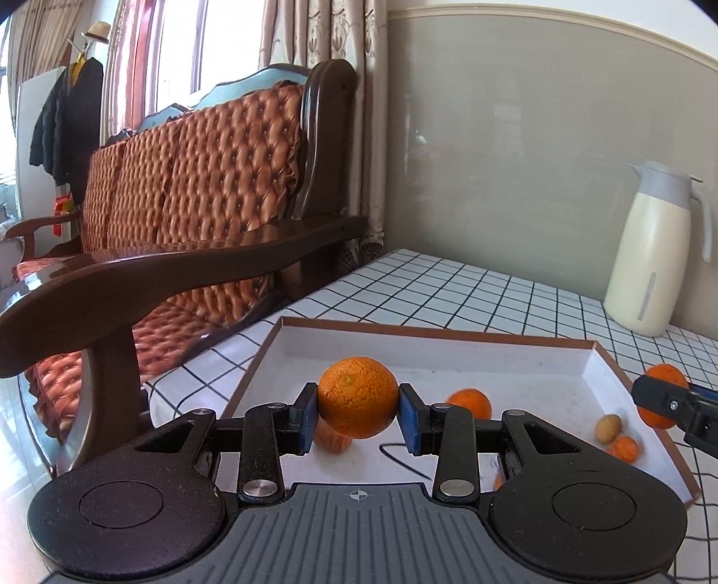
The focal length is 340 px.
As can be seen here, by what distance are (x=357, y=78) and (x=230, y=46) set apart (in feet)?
2.52

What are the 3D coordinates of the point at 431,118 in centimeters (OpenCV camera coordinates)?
(14.9, -39.7, 60.1)

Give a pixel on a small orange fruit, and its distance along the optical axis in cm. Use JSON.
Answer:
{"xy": [623, 448], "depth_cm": 18.7}

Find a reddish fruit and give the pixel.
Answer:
[331, 441]

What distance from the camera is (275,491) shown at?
6.0 cm

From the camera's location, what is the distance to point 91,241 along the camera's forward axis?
117.7cm

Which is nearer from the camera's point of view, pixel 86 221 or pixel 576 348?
pixel 576 348

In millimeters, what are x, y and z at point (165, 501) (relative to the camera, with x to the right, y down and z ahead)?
(-38, 38, 50)

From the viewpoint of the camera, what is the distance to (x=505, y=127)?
0.53m

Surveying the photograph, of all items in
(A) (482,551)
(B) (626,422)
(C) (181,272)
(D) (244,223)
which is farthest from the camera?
(D) (244,223)

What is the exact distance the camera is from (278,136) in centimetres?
57.9

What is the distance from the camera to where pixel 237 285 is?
650 millimetres

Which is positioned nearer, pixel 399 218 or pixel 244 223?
pixel 244 223

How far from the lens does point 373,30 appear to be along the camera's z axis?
20.61 inches

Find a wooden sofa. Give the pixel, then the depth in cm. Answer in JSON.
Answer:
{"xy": [189, 216], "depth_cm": 73.1}

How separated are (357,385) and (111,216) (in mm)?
1380

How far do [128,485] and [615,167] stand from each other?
28.21 inches

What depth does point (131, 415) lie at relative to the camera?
0.34 metres

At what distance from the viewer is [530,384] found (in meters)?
0.30

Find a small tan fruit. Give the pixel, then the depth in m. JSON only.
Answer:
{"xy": [608, 427], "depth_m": 0.214}

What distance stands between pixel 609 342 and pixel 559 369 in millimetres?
172
